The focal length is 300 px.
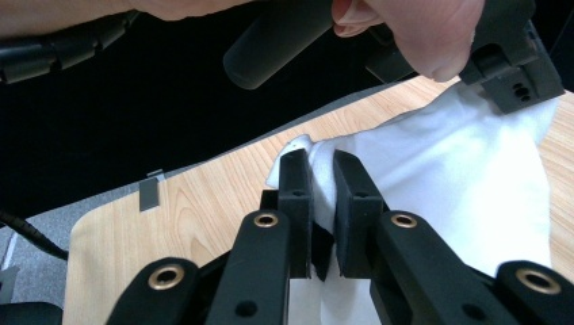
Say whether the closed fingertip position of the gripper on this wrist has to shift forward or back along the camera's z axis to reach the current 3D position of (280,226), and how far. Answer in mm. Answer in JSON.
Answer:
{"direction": "back", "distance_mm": 44}

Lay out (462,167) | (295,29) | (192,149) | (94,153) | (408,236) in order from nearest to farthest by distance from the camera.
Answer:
(408,236) < (462,167) < (295,29) < (94,153) < (192,149)

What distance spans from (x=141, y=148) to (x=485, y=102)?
0.966 m

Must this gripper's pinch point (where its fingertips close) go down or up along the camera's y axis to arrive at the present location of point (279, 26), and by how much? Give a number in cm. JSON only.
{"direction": "up", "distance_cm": 6.3}

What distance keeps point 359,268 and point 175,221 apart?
268 mm

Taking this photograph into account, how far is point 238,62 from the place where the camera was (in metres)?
0.138

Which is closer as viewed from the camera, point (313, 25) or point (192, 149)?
point (313, 25)

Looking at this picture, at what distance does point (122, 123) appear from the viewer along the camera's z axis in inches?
33.36

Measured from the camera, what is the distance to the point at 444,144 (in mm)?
104

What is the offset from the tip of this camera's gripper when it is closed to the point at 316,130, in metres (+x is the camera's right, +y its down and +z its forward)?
(0.029, -0.047, 0.266)

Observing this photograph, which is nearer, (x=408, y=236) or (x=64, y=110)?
(x=408, y=236)

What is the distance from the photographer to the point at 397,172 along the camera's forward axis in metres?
0.099

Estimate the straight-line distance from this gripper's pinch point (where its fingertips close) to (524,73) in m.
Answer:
0.100

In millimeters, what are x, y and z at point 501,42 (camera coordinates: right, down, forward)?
(67, -37, 91)

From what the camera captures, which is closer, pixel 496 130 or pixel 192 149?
pixel 496 130

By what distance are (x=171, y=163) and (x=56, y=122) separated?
1.096ft

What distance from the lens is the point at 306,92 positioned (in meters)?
1.078

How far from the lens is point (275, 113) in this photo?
3.480 ft

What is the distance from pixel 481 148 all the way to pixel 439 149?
0.016 metres

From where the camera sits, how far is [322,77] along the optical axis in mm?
1078

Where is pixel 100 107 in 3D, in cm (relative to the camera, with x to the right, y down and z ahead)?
(-50.6, -14.9, 79.7)

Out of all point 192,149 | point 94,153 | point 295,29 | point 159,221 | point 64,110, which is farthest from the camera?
point 192,149

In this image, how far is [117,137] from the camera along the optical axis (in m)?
0.869

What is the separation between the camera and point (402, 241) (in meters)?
0.062

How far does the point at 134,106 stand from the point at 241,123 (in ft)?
1.100

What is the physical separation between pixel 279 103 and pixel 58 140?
2.199 feet

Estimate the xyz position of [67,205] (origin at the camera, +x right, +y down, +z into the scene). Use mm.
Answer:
(-786, 154, 1045)
